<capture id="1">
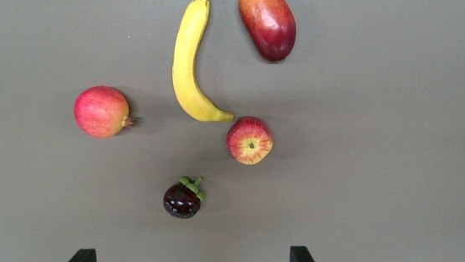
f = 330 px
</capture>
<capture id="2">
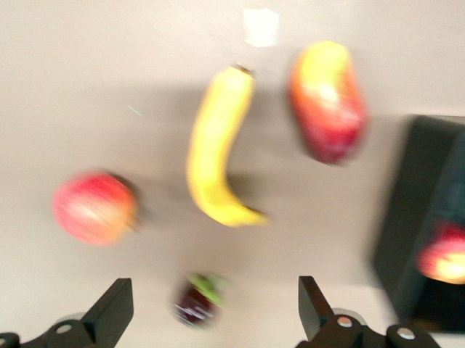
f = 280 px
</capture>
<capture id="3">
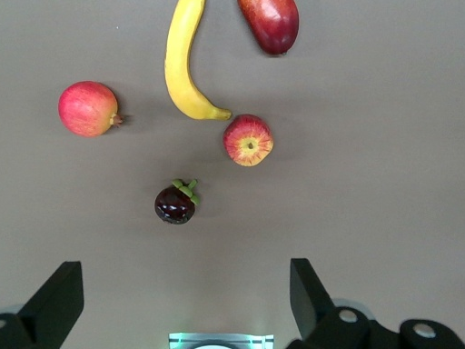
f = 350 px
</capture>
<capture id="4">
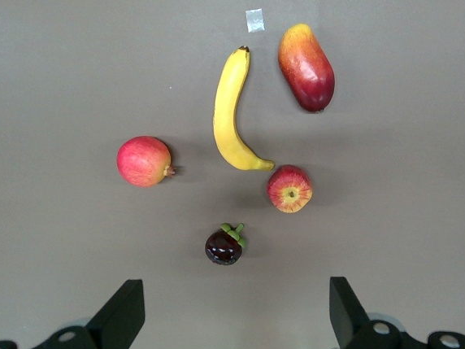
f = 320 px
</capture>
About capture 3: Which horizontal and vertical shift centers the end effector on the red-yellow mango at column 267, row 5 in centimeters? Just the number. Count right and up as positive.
[+7.9, +19.5]

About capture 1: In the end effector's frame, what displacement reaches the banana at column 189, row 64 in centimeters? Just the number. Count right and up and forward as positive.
[-2.7, +13.0, +31.9]

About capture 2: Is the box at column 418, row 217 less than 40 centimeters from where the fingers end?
Yes

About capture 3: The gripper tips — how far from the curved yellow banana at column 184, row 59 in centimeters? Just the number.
34.5

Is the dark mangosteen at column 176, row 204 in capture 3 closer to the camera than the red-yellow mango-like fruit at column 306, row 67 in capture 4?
No

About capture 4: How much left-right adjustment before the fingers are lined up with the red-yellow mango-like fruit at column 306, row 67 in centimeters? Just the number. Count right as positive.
+7.4

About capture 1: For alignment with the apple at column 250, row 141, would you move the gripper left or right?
right

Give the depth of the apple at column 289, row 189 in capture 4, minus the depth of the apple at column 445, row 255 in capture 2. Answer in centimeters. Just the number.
14.3

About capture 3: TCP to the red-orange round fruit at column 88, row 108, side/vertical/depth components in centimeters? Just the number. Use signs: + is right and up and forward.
[-15.1, +7.0, +30.4]

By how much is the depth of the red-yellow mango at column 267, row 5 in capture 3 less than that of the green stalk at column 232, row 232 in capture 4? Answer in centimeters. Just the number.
9.5

